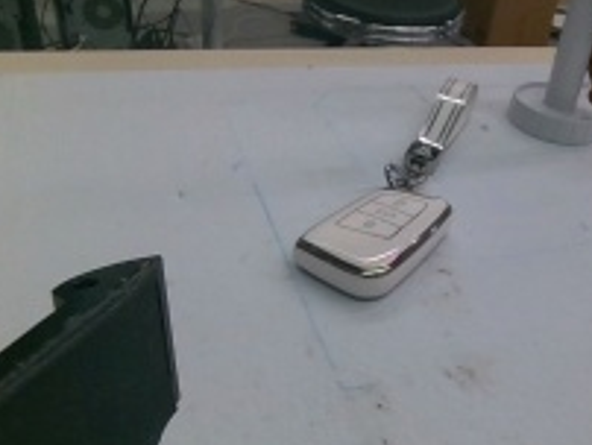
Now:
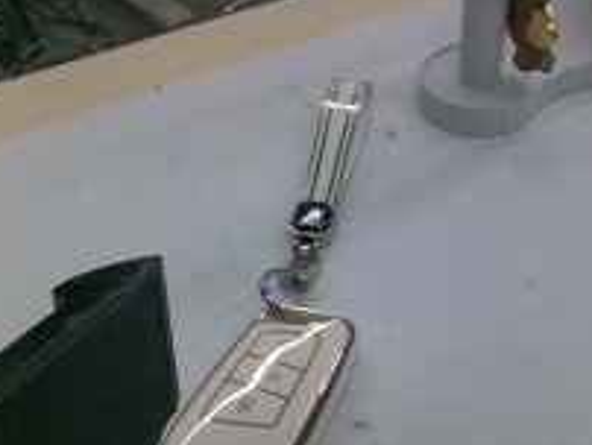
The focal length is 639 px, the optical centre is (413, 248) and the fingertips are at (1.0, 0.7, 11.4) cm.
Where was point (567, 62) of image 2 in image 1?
out of view
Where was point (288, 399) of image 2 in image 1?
[401, 228]
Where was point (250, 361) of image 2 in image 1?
[374, 205]
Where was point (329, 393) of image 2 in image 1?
[432, 233]
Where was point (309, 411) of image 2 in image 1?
[416, 237]
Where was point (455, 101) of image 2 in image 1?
[540, 109]
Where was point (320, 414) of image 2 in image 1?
[422, 244]
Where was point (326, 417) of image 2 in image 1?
[424, 252]
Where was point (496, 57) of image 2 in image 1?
[575, 90]
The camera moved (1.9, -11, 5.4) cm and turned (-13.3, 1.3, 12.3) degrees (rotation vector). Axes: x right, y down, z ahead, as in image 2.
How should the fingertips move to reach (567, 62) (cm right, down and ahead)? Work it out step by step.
Same point in image 1: out of view, so can't triangulate
Depth: about 31.1 cm
Right of the camera = (x - centre x) * depth / focal length = (567 - 413) * 31.1 / 639 = 7.5 cm
Down from the camera = (y - centre y) * depth / focal length = (62 - 248) * 31.1 / 639 = -9.1 cm
From the fingertips = (right, down, depth) - fingertips = (7.5, -9.1, 31.1) - (1.0, 0.7, 11.4) = (6.5, -9.8, 19.7) cm
Between the fingers? no
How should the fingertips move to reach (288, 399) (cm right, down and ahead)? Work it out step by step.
Same point in image 1: (401, 228)
Lens distortion: small
Corrected for the turn = (401, 228) rotated by (13.3, -1.3, -12.3) degrees = (365, 82)
Shift in y = 82 - 399 = -317 px
Pixels from centre = 82 - 248 = -166 px
Depth = (focal length * move down - pixels from centre * move ahead) / shift = (639 * (-11) - (-166) * 5.4) / (-317) = (-7029 - (-896.4)) / (-317) = -6132.6 / (-317) = 19.3 cm
Right of the camera = (x - centre x) * depth / focal length = (288 - 413) * 19.3 / 639 = -3.8 cm
Down from the camera = (y - centre y) * depth / focal length = (399 - 248) * 19.3 / 639 = 4.6 cm
From the fingertips = (right, down, depth) - fingertips = (-3.8, 4.6, 19.3) - (1.0, 0.7, 11.4) = (-4.8, 3.9, 7.9) cm
Between the fingers? no
